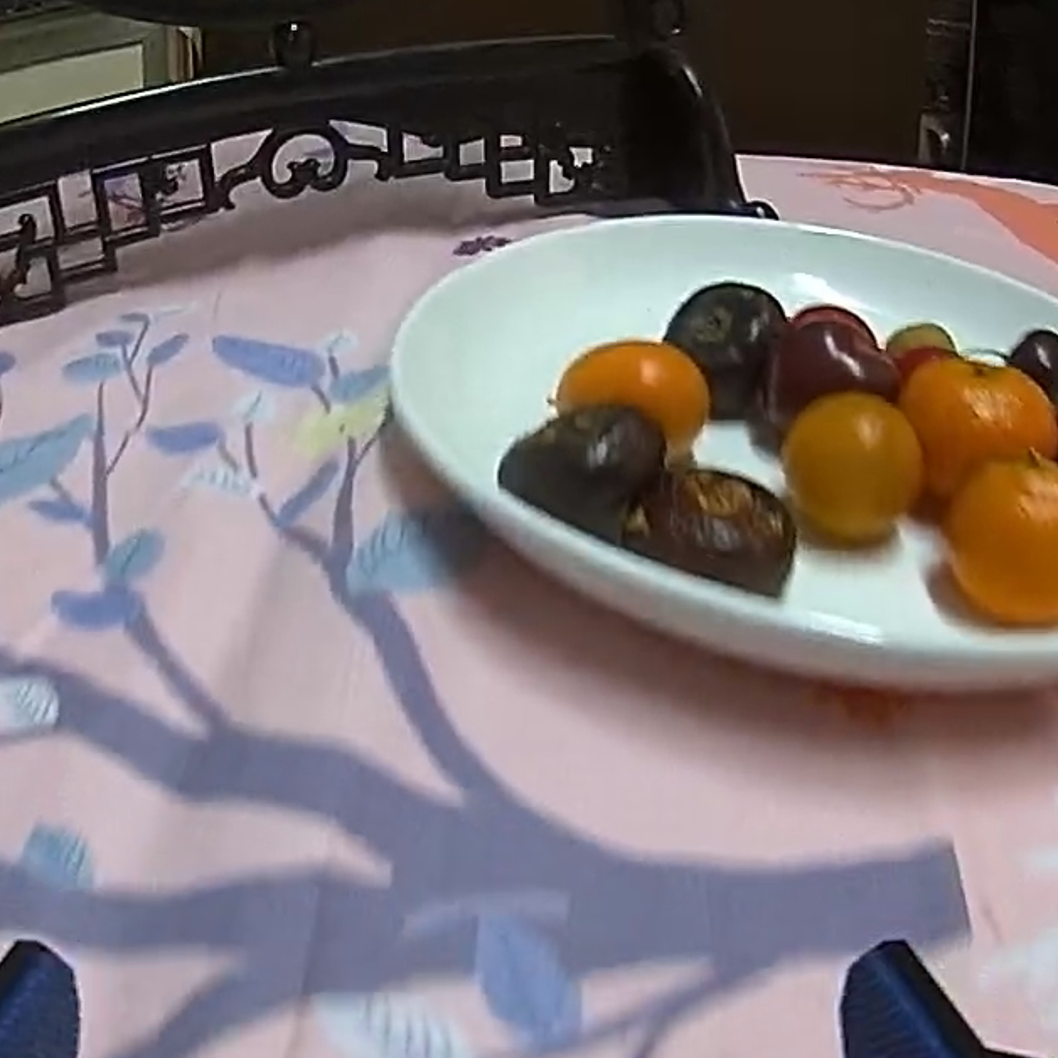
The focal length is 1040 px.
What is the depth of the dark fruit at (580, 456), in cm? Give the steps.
True size ≈ 2.8 cm
Edge pixels: (536, 430), (641, 491)
Size in pixels = √((641 − 536)² + (491 − 430)²) = 121 px
Distance = focal length × true size / size in pixels = 1040 × 2.8 / 121 = 24.1 cm
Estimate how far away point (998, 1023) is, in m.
0.16
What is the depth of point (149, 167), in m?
0.38
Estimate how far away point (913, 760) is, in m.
0.20
